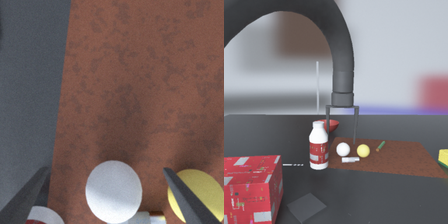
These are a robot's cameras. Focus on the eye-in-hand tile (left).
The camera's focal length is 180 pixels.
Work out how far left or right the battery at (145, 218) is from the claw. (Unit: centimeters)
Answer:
3.5 centimetres to the right
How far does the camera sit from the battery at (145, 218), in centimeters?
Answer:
15.4 centimetres
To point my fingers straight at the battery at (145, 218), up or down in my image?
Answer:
down
